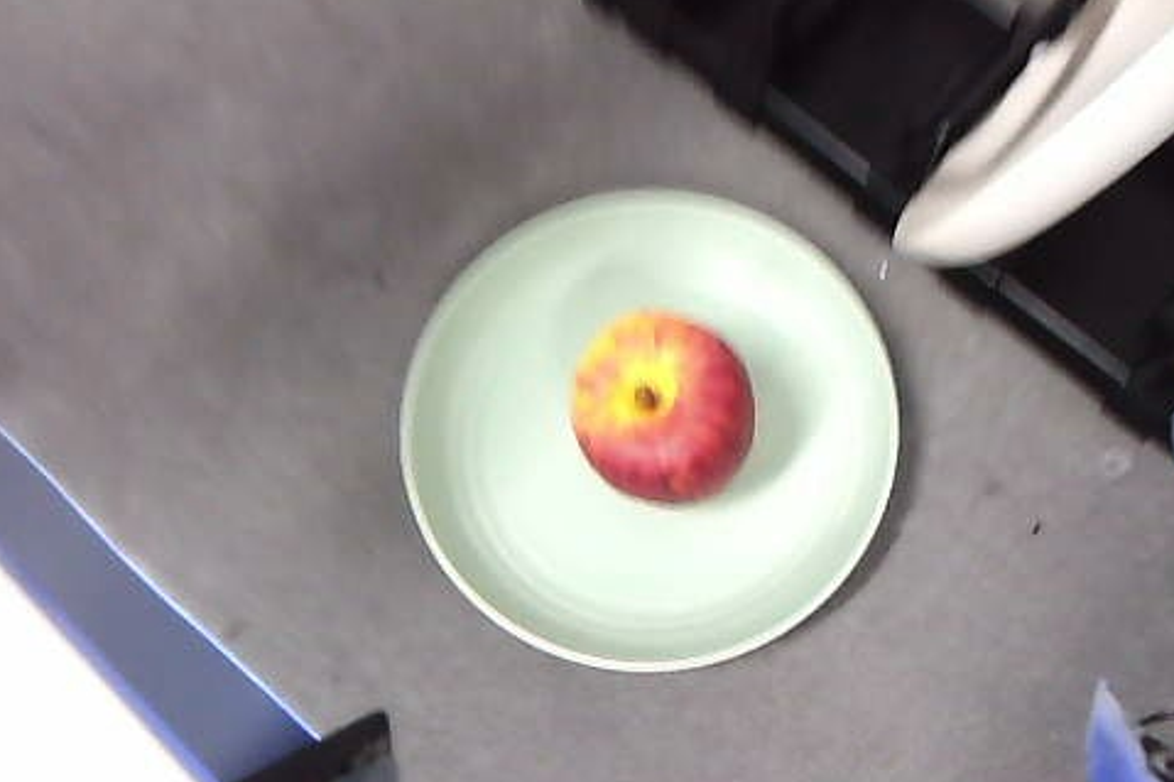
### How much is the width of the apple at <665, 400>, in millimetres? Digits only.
68

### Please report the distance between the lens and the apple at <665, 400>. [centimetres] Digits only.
40.1

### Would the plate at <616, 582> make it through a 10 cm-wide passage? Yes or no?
No

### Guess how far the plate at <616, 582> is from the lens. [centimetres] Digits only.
45.0

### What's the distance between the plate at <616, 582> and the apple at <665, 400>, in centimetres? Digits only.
8.8

